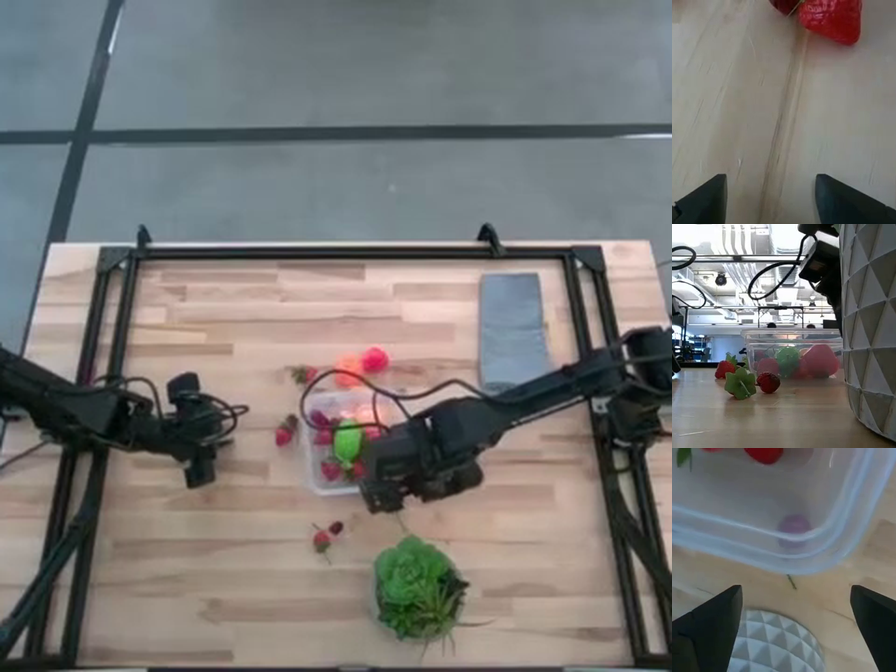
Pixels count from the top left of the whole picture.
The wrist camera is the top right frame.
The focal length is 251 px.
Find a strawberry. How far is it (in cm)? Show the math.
Pixel: (832, 19)
Endpoints: (800, 22), (860, 22)
Span in pixels = 860 − 800 = 60 px
Real span ≈ 2.9 cm
Depth = focal length × real span / span in pixels = 251 × 2.9 / 60 = 12.1 cm
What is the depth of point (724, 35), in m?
0.150
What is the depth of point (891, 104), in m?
0.120
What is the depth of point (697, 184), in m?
0.120
